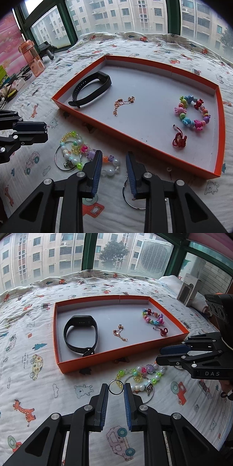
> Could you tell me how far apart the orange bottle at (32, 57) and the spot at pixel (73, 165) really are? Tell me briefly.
55.3cm
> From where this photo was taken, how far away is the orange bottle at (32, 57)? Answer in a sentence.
I'd say 36.2cm.
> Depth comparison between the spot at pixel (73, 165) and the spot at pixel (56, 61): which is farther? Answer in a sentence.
The more distant is the spot at pixel (56, 61).
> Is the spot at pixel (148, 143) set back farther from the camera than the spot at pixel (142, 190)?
yes
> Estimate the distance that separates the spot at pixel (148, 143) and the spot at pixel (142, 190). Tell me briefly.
About 8.1cm.
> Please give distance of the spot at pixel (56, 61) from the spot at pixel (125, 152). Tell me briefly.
53.3cm or so.
